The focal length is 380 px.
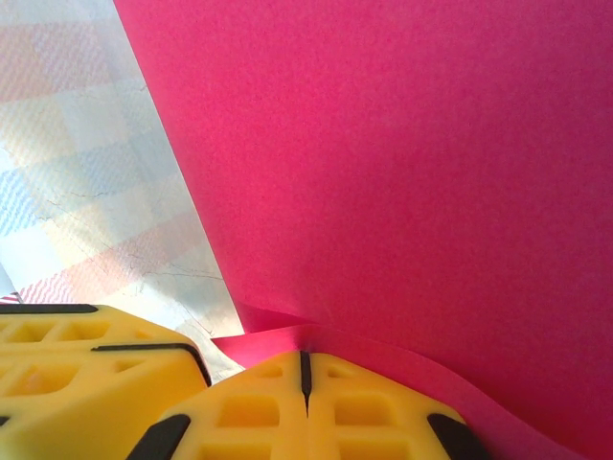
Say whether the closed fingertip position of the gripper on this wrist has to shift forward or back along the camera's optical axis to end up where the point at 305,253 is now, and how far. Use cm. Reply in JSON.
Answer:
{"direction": "back", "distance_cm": 1.7}

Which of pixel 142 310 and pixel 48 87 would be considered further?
pixel 142 310

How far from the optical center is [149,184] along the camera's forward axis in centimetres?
11.1

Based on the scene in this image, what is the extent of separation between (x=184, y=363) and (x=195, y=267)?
36 millimetres

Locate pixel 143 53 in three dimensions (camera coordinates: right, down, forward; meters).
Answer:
(-0.035, -0.040, 0.083)

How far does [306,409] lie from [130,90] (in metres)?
0.086

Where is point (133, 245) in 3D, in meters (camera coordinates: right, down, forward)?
(-0.064, 0.005, 0.142)

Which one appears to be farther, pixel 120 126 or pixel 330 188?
pixel 120 126

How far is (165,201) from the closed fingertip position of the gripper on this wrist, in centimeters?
6.2

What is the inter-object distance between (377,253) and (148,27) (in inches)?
2.58

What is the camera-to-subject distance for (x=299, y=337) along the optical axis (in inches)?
3.51

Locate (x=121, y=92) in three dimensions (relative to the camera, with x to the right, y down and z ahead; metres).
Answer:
(-0.048, -0.037, 0.099)

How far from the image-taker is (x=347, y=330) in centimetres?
7.8

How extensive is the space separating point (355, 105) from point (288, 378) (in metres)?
0.054

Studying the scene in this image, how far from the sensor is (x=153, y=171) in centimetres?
10.6

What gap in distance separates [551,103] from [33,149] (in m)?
0.206

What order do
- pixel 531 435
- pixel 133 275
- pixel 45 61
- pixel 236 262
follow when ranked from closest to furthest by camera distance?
pixel 531 435, pixel 236 262, pixel 45 61, pixel 133 275

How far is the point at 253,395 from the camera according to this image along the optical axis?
0.229 ft

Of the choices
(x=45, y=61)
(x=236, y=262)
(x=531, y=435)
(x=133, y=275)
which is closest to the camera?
(x=531, y=435)

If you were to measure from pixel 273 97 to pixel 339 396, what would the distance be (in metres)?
0.055

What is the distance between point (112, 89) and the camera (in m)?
0.101

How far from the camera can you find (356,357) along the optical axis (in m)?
0.079

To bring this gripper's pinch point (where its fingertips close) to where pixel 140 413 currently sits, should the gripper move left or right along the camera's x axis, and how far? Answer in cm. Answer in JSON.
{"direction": "left", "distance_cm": 3.4}

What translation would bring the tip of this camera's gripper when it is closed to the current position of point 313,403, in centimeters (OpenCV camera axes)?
(0.1, -0.5, -2.7)

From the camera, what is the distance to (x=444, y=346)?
62 millimetres

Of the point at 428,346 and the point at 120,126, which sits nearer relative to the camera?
the point at 428,346

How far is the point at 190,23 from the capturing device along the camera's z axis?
0.069m
